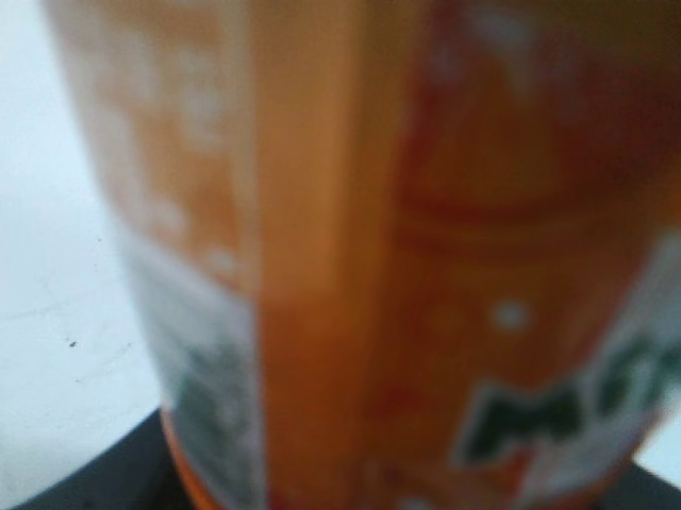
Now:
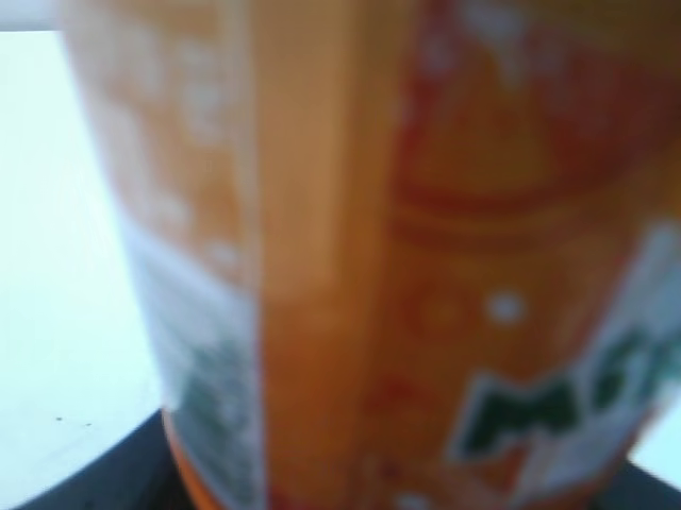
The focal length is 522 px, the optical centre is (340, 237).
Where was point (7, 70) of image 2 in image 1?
out of view
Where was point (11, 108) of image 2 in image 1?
out of view
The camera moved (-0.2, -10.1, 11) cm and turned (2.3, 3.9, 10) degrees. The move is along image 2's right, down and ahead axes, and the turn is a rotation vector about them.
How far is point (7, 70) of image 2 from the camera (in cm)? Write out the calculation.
Same point in image 1: out of view, so can't triangulate
Depth by eye ≈ 43.4 cm
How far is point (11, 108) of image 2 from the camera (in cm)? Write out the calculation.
Same point in image 1: out of view, so can't triangulate
Depth by eye ≈ 38.0 cm
